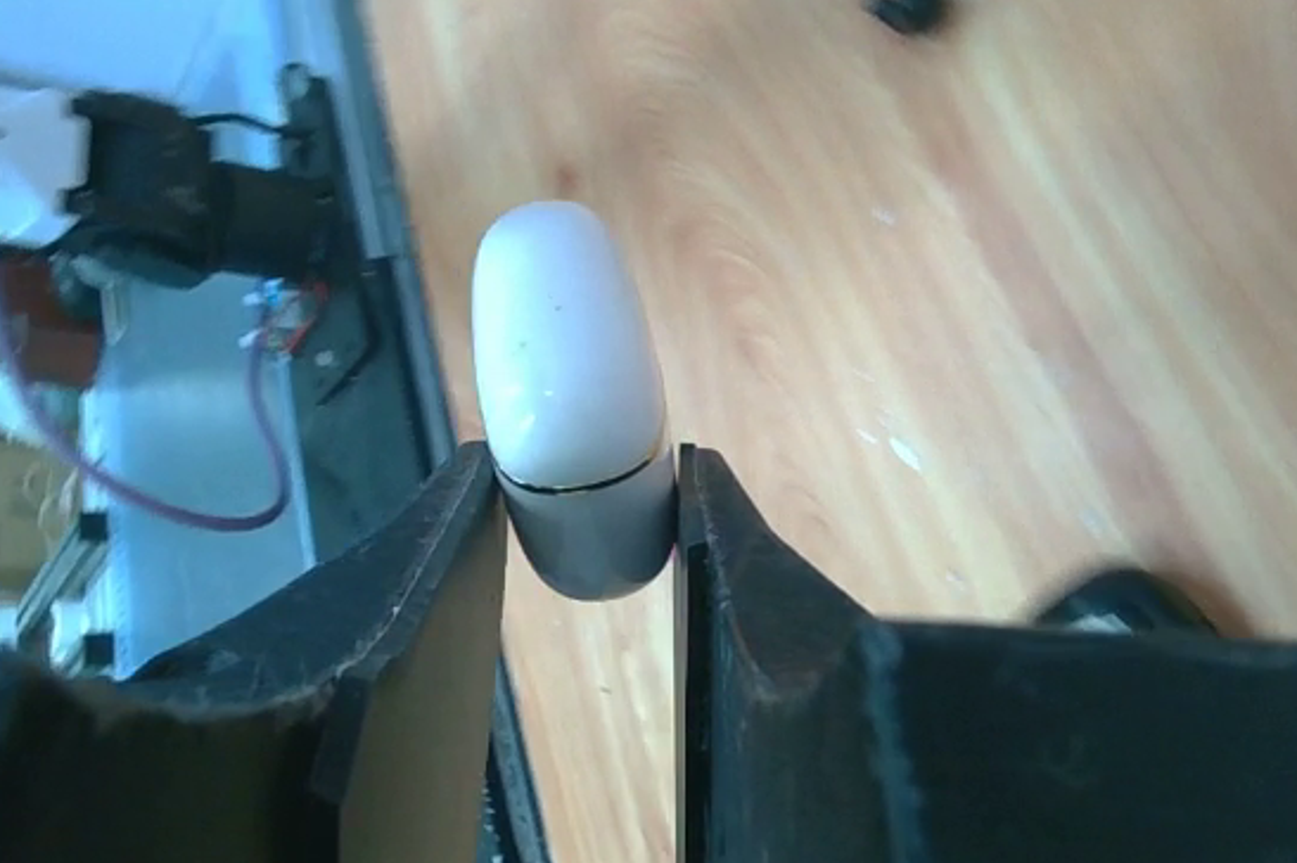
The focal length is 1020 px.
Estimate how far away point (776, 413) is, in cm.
32.6
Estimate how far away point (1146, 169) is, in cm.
24.4
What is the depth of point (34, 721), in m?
0.04
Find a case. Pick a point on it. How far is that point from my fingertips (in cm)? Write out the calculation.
Where the fingertips would meet: at (577, 471), depth: about 14.9 cm
Case: at (567, 356), depth: about 11.9 cm
Forward = object depth - fingertip depth = 11.9 - 14.9 = -3.0 cm
Right of the fingertips: about 0.0 cm
Down from the fingertips: about -1.7 cm
Total distance = sqrt(forward^2 + right^2 + down^2) = sqrt((-3.0)^2 + 0.0^2 + (-1.7)^2) = 3.4 cm
